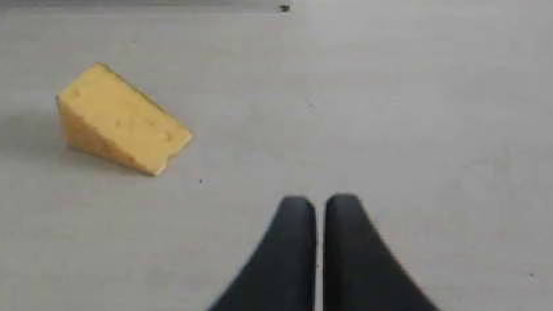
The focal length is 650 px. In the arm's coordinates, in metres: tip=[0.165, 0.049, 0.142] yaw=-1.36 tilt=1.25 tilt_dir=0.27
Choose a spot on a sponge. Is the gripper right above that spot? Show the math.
Sponge: at (122, 121)
Going straight down, the gripper lands: below the picture
Error right in the picture ≈ -0.135 m
Error up in the picture ≈ 0.188 m
Picture right, in the arm's axes = (cos(yaw), sin(yaw)) = (cos(-1.36), sin(-1.36)) = (0.209, -0.978)
Picture up, in the arm's axes = (-sin(yaw), cos(yaw)) = (0.978, 0.209)
Move = error right × picture right + error up × picture up = -0.135 × (0.209, -0.978) + 0.188 × (0.978, 0.209) = (0.156, 0.171) m
Goal = tip + move = (0.165, 0.049) + (0.156, 0.171) = (0.321, 0.220) m
Length of the move = √(0.156² + 0.171²) = 0.231 m
Lined up (within 0.02 m)? 0.231 ≥ 0.02, so no
